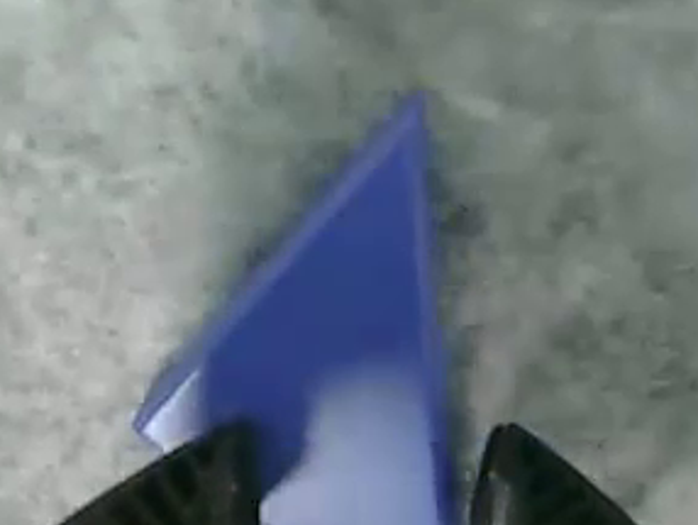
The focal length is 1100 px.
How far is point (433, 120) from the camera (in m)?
0.114
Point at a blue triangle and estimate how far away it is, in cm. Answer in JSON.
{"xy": [357, 345], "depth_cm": 11.3}
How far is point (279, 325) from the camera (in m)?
0.114
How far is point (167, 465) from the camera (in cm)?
11.4
